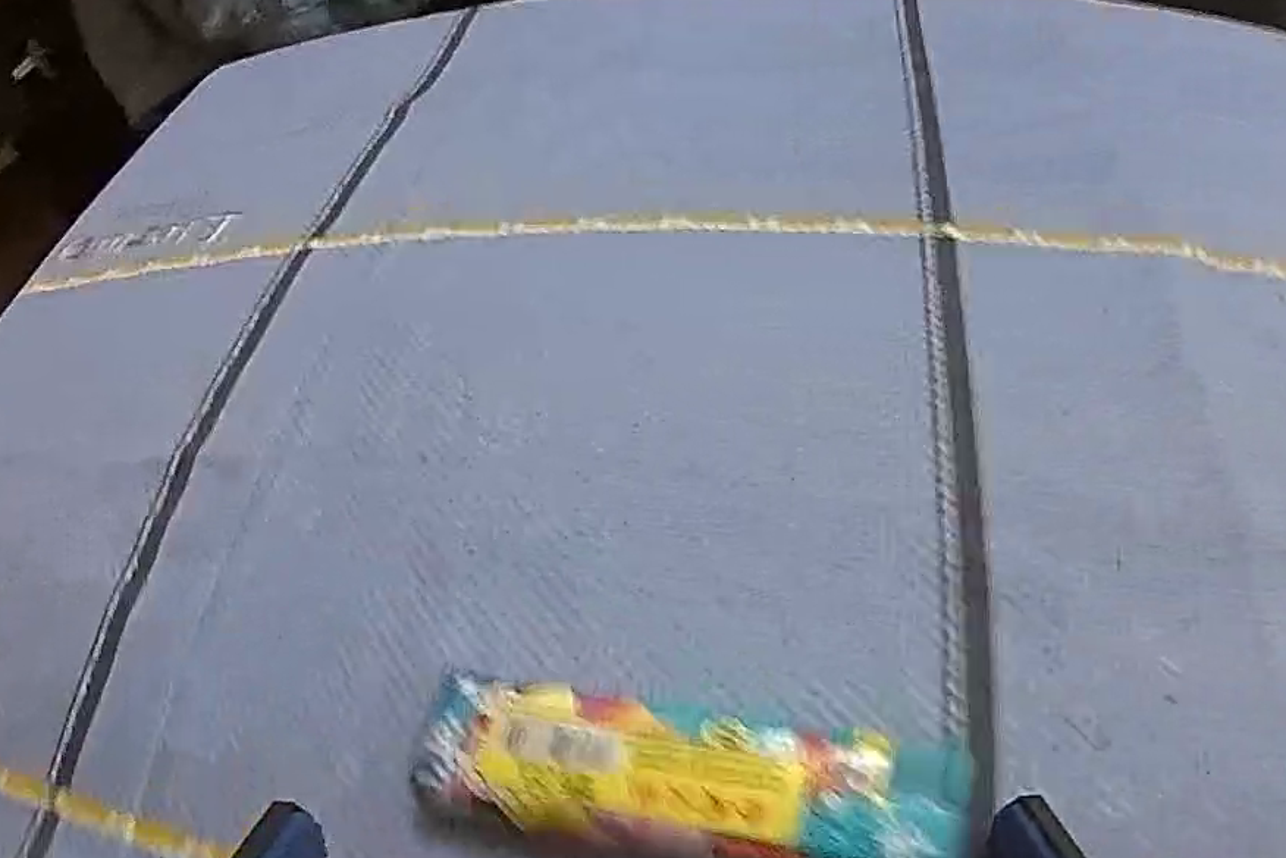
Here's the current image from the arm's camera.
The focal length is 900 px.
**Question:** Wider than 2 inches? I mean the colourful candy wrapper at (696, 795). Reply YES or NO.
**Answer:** NO

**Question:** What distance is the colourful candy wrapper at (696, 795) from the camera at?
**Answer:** 0.119 metres

